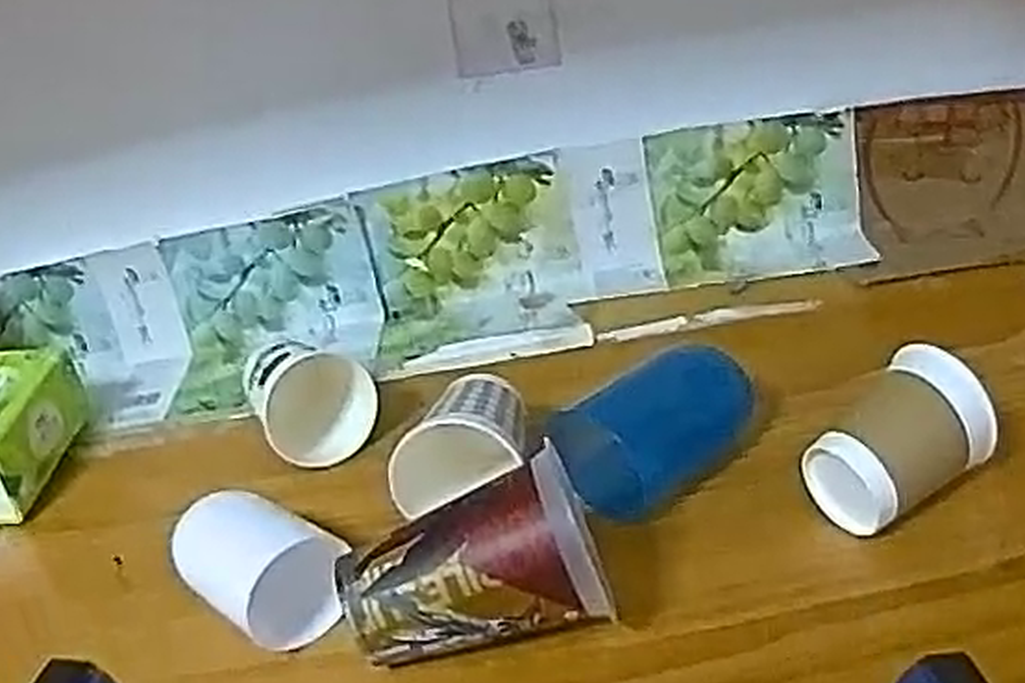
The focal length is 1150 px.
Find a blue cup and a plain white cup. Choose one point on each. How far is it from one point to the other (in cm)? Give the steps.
Blue cup: at (655, 432), depth ≈ 56.6 cm
Plain white cup: at (261, 571), depth ≈ 51.7 cm
Difference across the image ≈ 19.8 cm
Depth difference = 56.6 - 51.7 = 4.9 cm
Straight-line distance = √(difference across the image² + depth difference²) = √(19.8² + 4.9²) = 20.4 cm
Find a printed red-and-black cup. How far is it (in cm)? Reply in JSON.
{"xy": [480, 580], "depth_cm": 48.0}
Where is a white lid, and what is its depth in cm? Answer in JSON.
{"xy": [950, 389], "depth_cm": 52.0}
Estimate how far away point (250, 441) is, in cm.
71.8
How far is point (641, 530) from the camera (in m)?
0.571
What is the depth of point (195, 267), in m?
0.820
